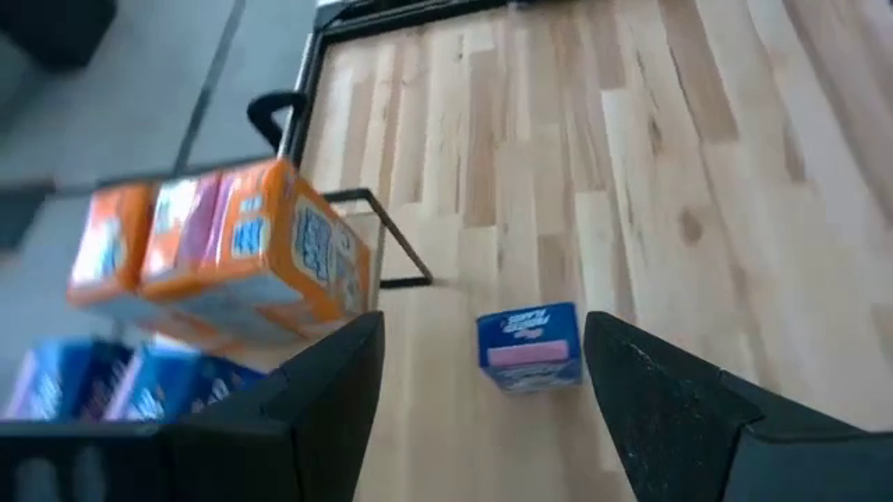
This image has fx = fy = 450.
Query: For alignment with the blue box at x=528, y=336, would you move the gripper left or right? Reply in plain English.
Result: With respect to the fingers, the blue box at x=528, y=336 is located on the right.
